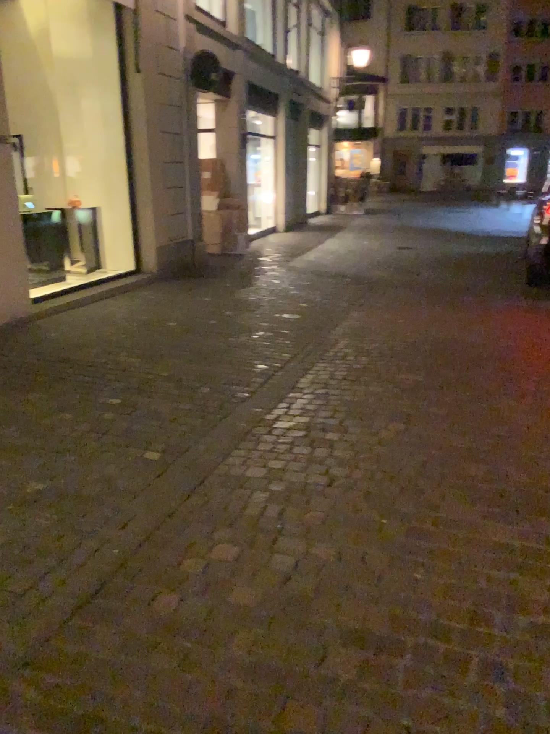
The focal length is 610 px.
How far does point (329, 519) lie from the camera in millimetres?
2619

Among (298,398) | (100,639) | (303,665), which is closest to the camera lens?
(303,665)

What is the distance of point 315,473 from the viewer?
305cm

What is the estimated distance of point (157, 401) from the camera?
408 centimetres

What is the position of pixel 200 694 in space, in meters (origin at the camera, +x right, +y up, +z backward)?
(-0.21, -0.96, -1.73)

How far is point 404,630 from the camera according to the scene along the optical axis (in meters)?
1.95

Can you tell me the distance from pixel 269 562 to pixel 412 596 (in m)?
0.55

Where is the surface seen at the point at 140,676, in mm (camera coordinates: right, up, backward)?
(-397, -945, -1805)

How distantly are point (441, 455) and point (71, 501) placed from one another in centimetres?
186

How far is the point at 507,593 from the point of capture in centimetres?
212

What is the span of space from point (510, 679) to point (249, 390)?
276cm

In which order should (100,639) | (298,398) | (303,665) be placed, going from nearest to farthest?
1. (303,665)
2. (100,639)
3. (298,398)

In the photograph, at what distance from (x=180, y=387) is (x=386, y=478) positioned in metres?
1.89

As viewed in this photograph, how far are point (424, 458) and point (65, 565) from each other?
5.88 feet

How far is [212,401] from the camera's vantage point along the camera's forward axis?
409 centimetres

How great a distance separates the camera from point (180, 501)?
2.83 metres

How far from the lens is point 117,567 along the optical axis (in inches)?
92.6

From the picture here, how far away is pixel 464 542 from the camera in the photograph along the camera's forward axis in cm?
242

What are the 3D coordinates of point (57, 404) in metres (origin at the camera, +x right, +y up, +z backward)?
(-1.42, -0.30, -3.98)

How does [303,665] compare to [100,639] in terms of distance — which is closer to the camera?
[303,665]

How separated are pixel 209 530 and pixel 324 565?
543 millimetres
